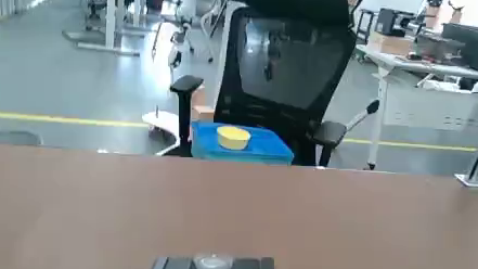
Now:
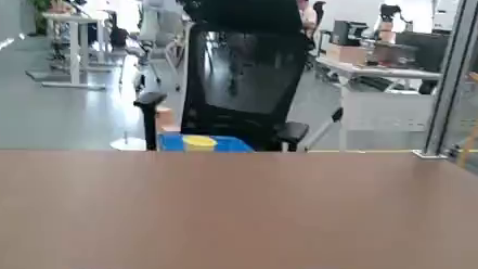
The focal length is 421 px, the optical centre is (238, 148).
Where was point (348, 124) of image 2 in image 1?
[383, 118]
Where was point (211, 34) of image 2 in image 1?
[253, 19]
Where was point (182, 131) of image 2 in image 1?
[216, 118]
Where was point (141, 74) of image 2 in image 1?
[177, 50]
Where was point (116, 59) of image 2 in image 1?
[151, 23]
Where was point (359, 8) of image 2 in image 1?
out of view
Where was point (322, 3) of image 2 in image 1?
out of view
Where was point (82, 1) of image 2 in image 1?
out of view
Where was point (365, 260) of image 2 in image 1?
out of view
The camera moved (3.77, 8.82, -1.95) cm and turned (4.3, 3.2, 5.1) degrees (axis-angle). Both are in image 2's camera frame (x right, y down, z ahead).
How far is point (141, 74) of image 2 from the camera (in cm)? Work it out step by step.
Same point in image 1: (177, 50)
Lens distortion: small
Without the rotation = (177, 50) rotated by (-4.3, -3.2, -5.1) degrees = (147, 89)
Parallax in y = 89 - 74 = 15 px
Pixels from centre = 89 - 148 = -59 px
Depth = (focal length × move down - pixels from centre × move ahead) / parallax = (421 × 8.82 - (-59) × (-1.95)) / 15 = (3713.22 - 115.05) / 15 = 3598.17 / 15 = 239.9 cm
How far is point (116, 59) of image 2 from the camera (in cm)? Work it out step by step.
Same point in image 1: (151, 23)
Lens distortion: small
Without the rotation = (151, 23) rotated by (-4.3, -3.2, -5.1) degrees = (119, 64)
Parallax in y = 64 - 59 = 5 px, too small to triangulate
Estimated depth ≈ 633.4 cm
